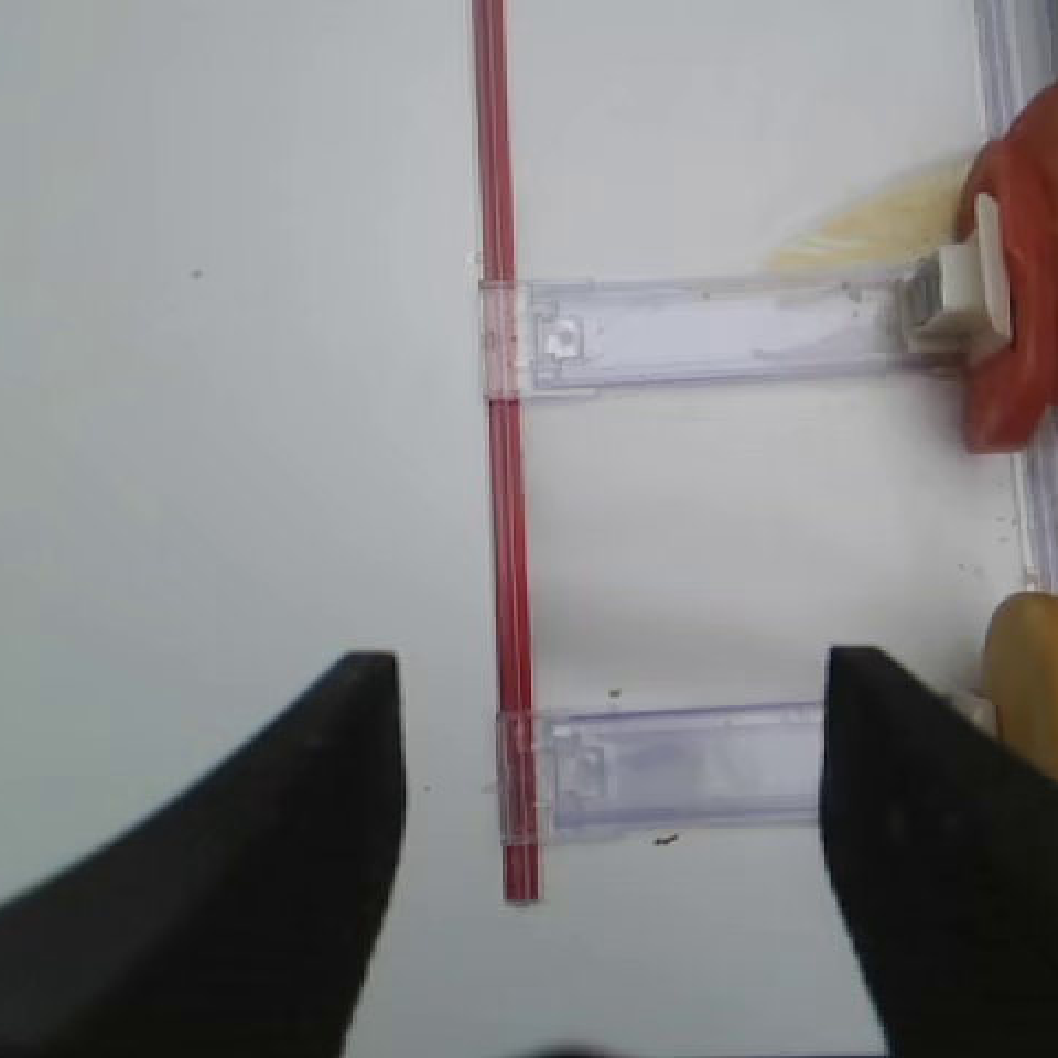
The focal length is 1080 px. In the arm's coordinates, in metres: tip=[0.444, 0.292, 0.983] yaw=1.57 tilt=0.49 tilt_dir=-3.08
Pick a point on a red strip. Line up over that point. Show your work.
Red strip: at (519, 765)
Spot straight below the gripper: (625, 646)
Gap right in the picture ≈ -0.033 m
Gap up in the picture ≈ -0.037 m
Picture right, in the arm's axes = (cos(yaw), sin(yaw)) = (cos(1.57), sin(1.57)) = (0.001, 1.000)
Picture up, in the arm's axes = (-sin(yaw), cos(yaw)) = (-1.000, 0.001)
Move = gap right × picture right + gap up × picture up = -0.033 × (0.001, 1.000) + (-0.037) × (-1.000, 0.001) = (0.037, -0.033) m
Goal = tip + move = (0.444, 0.292) + (0.037, -0.033) = (0.481, 0.259) m
Distance to move = √(0.037² + (-0.033)²) = 0.050 m
Lined up before the move (within 0.02 m)? 0.050 ≥ 0.02, so no
